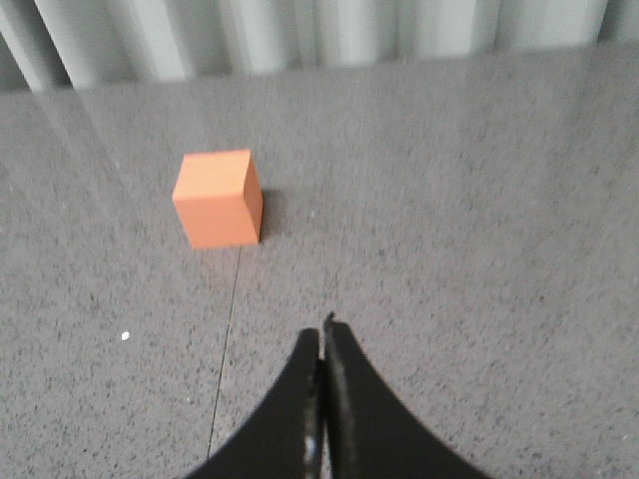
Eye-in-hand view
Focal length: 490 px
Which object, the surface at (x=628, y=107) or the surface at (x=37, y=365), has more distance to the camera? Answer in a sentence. The farther one is the surface at (x=628, y=107).
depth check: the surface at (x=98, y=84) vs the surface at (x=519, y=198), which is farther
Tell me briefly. the surface at (x=98, y=84)
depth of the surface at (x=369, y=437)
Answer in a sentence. The camera is 7.0 cm from the surface at (x=369, y=437).
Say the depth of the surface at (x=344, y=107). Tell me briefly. Roughly 59.2 cm from the viewpoint.
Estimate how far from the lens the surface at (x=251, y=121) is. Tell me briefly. Roughly 58.8 cm from the viewpoint.
